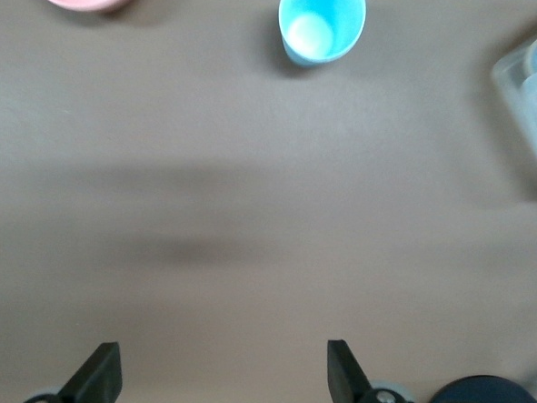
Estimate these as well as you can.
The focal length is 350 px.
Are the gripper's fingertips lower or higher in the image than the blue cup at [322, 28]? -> lower
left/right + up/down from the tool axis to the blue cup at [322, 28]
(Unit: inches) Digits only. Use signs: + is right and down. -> [+3.7, -9.5]
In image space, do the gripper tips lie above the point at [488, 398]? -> yes
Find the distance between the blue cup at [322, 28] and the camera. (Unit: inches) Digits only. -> 15.3
